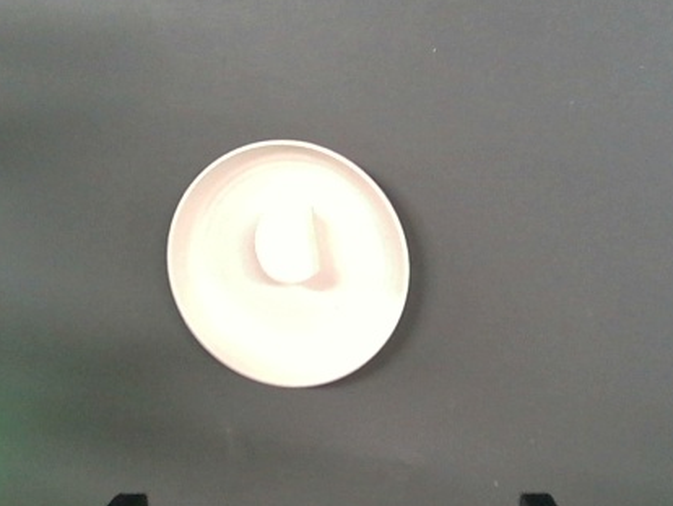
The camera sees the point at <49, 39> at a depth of 53 cm.
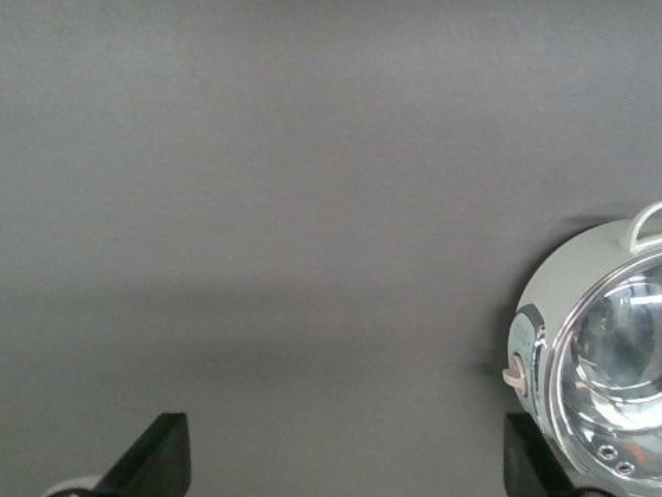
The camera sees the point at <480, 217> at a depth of 55 cm.
